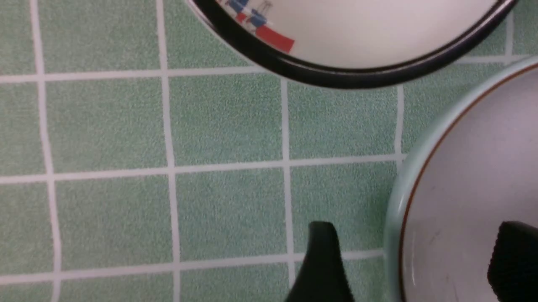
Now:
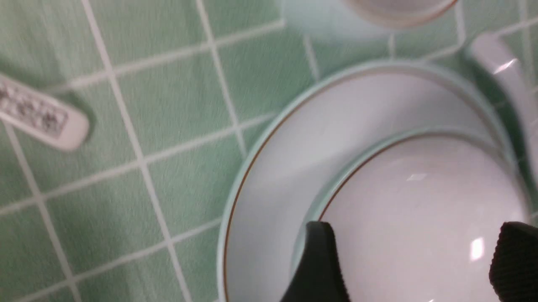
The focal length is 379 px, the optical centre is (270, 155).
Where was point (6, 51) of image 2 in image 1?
out of view
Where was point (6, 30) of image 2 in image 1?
out of view
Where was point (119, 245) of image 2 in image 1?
out of view
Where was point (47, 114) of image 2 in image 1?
out of view
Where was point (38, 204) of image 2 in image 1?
out of view
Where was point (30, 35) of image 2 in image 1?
out of view
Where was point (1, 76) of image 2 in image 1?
out of view
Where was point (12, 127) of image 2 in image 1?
out of view
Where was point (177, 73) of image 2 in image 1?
out of view
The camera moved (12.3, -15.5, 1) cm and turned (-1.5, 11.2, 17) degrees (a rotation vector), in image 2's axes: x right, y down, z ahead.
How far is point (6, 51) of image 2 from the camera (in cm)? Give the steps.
Same point in image 1: out of view, so can't triangulate
Depth ~ 13.8 cm
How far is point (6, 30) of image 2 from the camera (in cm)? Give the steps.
Same point in image 1: out of view, so can't triangulate
Depth ~ 13.7 cm
